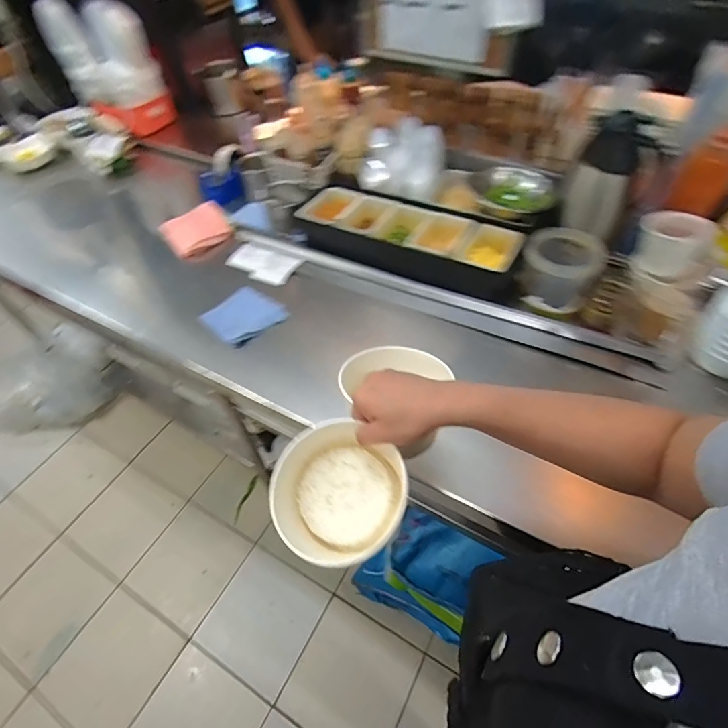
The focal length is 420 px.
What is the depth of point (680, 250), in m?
0.678
